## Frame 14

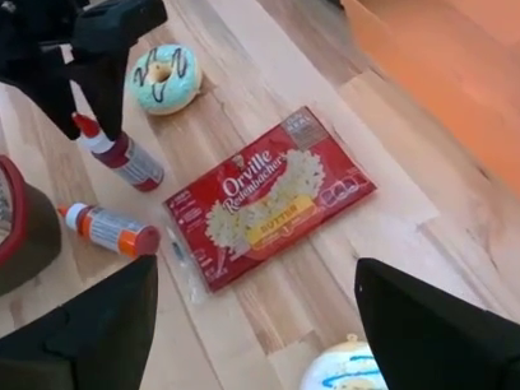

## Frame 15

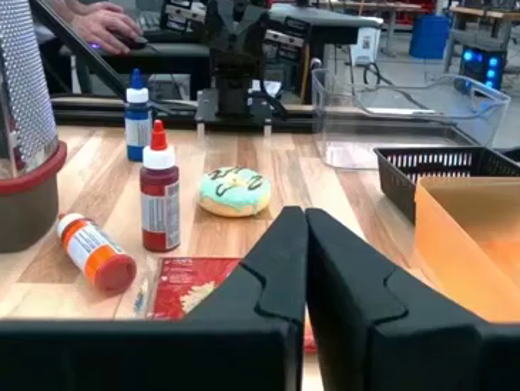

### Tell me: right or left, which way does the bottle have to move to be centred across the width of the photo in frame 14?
right

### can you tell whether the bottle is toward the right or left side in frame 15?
left

